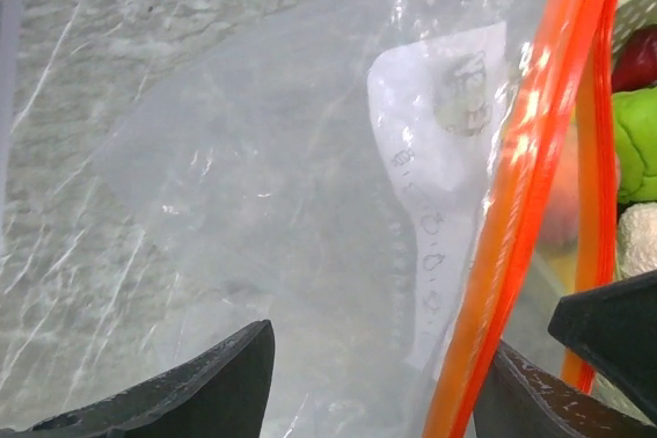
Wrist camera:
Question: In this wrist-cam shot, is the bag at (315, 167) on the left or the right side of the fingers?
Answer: left

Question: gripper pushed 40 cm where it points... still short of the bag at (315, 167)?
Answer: no

